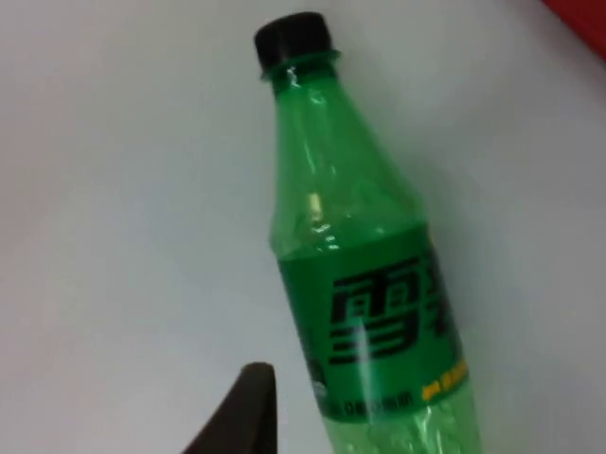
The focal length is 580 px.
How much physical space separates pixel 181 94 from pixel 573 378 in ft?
0.70

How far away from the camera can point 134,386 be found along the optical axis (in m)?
0.27

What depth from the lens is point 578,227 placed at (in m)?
0.25

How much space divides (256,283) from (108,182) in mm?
81

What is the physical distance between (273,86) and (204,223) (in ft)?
0.24

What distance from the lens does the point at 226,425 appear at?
8.8 cm

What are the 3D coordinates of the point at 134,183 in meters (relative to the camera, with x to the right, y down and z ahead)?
(-0.076, -0.027, 0.262)

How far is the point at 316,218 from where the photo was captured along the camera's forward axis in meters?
0.21

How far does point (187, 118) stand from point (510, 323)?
17.0 cm

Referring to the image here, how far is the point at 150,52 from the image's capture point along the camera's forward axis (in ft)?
0.84

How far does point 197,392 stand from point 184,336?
2.7 centimetres

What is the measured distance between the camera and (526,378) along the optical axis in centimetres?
25.8

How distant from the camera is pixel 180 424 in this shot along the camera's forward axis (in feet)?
0.88

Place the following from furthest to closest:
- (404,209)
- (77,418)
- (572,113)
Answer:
(77,418), (572,113), (404,209)

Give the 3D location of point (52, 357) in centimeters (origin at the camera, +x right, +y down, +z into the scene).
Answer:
(-11.6, 5.3, 27.0)

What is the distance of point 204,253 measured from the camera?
0.26 metres

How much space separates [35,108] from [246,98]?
0.10 metres

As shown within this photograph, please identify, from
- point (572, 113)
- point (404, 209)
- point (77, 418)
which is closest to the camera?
point (404, 209)

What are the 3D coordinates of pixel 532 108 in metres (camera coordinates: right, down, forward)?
(0.099, -0.058, 0.249)

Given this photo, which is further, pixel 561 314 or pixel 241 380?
pixel 561 314

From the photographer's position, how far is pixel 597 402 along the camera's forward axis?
0.26 m

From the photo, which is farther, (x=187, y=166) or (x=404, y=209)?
(x=187, y=166)

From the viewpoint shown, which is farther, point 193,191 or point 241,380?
point 193,191
